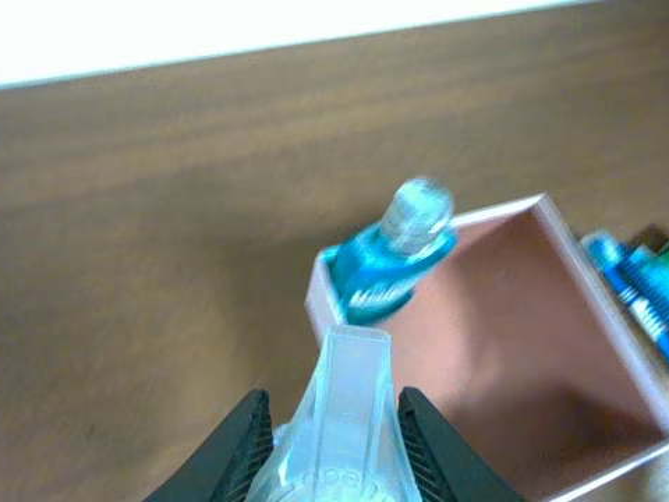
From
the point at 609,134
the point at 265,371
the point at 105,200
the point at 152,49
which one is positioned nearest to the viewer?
the point at 265,371

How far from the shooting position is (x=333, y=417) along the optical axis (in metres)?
0.089

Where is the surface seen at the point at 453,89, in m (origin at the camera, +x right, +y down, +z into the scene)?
(0.143, -0.193, 0.541)

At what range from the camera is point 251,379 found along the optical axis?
35.9cm

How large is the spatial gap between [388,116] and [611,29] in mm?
397

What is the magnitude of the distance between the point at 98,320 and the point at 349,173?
0.265 meters

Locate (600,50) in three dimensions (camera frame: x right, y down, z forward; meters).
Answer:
(0.365, -0.275, 0.613)

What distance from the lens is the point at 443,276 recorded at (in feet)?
1.384

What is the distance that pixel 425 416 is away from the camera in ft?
0.256

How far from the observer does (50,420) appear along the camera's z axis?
1.077 feet

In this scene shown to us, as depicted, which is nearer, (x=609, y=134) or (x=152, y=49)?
(x=152, y=49)

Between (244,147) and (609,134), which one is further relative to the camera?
(609,134)

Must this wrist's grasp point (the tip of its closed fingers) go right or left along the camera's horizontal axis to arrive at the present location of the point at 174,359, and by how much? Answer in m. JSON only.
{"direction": "left", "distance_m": 0.126}

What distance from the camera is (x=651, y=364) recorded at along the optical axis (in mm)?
410

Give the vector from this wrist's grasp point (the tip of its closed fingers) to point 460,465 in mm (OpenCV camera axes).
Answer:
(18, -4, -32)

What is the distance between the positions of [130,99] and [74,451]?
338 mm

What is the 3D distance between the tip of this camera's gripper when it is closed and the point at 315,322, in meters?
0.293

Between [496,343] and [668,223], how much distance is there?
26.6 cm

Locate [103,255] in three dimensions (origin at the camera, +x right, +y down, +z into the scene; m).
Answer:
(-0.199, 0.004, 0.391)

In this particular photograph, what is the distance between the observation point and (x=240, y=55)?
1.711ft

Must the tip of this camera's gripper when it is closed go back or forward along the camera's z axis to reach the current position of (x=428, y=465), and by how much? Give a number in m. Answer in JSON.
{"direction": "back", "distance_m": 0.027}

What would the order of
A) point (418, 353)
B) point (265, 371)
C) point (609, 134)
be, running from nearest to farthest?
point (265, 371) < point (418, 353) < point (609, 134)

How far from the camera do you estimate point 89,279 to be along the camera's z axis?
0.380 meters

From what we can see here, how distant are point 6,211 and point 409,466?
44.3 centimetres

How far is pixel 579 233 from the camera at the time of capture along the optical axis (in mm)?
468

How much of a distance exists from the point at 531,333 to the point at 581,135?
27.6 centimetres
